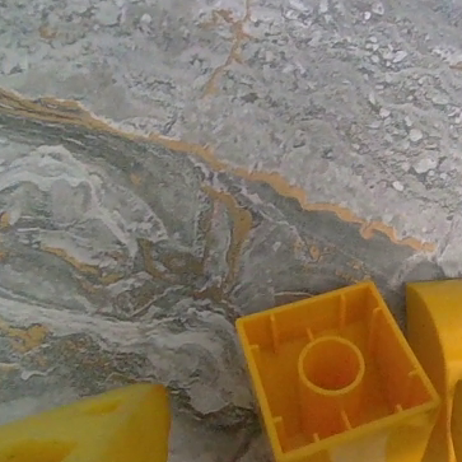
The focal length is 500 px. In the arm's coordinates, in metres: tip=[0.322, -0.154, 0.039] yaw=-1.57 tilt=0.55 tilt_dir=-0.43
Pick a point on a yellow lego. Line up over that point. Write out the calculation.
Yellow lego: pixel (348, 399)
Spot straight below the gripper: (308, 410)
Offset right in the image ≈ 0.007 m
Offset up in the image ≈ 0.002 m
Image right, in the arm's axes = (cos(yaw), sin(yaw)) = (cos(-1.57), sin(-1.57)) = (0.001, -1.000)
Image up, in the arm's axes = (-sin(yaw), cos(yaw)) = (1.000, 0.001)
Move = offset right × image right + offset up × image up = 0.007 × (0.001, -1.000) + 0.002 × (1.000, 0.001) = (0.002, -0.007) m
Target = tip + move = (0.322, -0.154) + (0.002, -0.007) = (0.324, -0.161) m
Distance to move = √(0.002² + (-0.007)²) = 0.007 m
Lined up before the move (within 0.02 m)? 0.007 < 0.02, so yes
